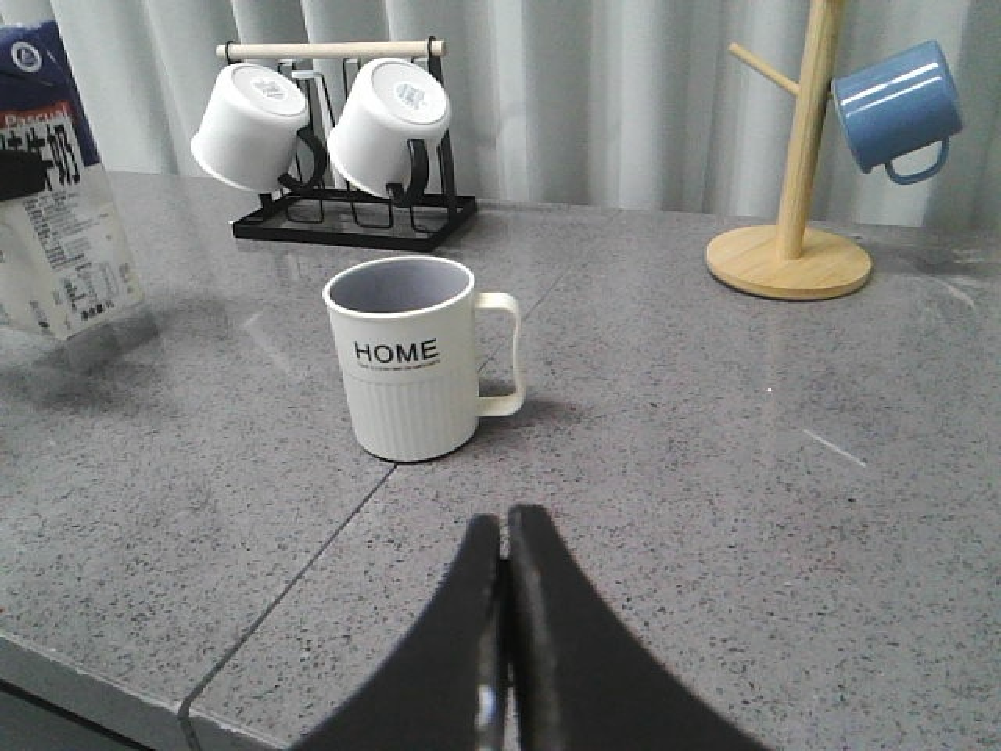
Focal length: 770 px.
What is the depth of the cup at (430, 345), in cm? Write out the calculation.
Actual size ≈ 11.4 cm
Edges: (410, 255), (454, 449)
Apparent size = √((454 - 410)² + (449 - 255)²) = 199 px
Depth = focal length × actual size / apparent size = 770 × 11.4 / 199 = 44.1 cm
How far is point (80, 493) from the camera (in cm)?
43.4
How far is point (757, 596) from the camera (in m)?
0.34
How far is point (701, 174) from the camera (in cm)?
80.9
